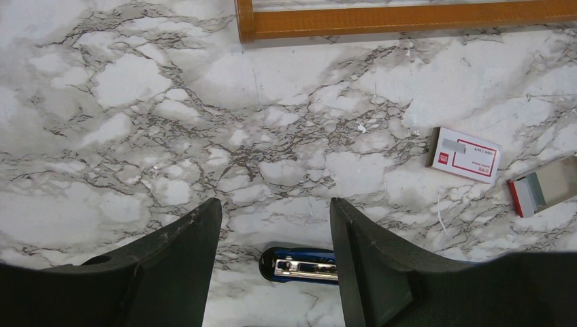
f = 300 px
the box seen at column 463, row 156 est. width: 39mm
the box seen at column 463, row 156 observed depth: 276mm
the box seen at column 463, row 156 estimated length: 71mm
